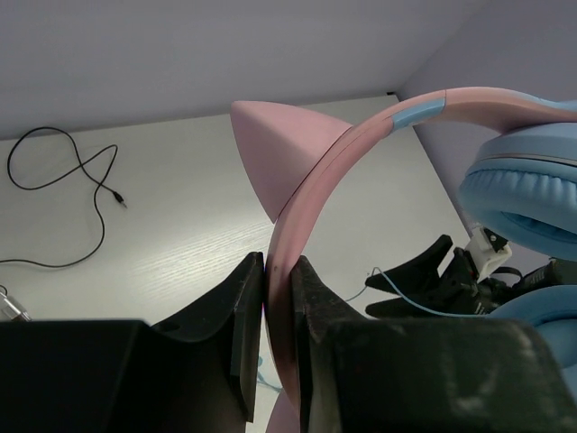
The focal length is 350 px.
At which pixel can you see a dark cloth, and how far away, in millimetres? I don't see a dark cloth.
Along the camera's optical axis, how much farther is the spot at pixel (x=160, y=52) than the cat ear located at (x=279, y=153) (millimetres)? around 340 millimeters
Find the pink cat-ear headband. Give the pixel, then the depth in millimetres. (x=361, y=134), 133 millimeters
